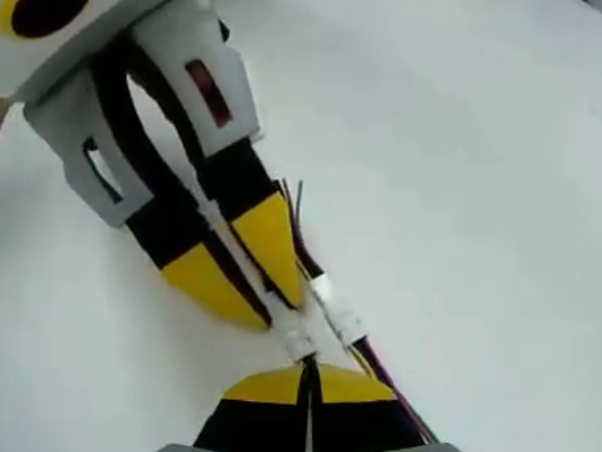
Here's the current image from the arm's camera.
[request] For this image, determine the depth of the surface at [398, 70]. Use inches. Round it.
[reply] approx. 10 in
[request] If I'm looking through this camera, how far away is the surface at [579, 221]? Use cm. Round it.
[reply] approx. 15 cm
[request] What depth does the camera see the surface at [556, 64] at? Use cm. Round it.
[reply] approx. 26 cm
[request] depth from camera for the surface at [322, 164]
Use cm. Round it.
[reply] approx. 19 cm
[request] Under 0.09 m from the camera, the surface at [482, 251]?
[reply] nope
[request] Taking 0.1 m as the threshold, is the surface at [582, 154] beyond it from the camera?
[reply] yep
